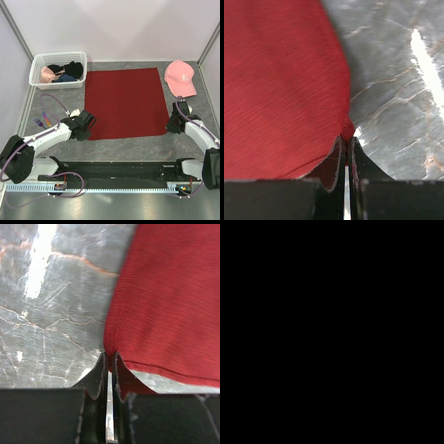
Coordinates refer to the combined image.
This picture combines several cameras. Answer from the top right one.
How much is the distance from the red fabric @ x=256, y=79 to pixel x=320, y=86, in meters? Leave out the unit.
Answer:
0.053
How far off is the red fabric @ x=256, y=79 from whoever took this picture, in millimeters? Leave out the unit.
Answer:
169
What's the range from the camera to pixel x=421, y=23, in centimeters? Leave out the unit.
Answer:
12.5
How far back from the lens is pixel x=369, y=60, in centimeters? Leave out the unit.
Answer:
14.2
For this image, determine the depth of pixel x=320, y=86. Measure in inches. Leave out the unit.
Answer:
6.2
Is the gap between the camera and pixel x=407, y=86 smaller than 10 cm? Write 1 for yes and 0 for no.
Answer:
0
